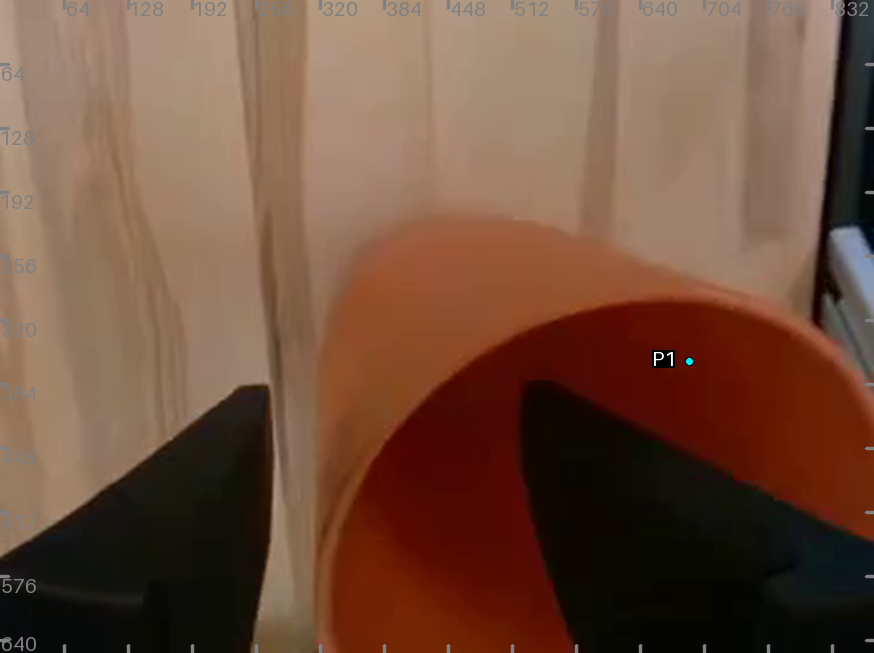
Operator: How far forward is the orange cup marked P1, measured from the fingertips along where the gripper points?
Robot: 1.0 inches
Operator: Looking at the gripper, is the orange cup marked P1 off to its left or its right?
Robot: Right
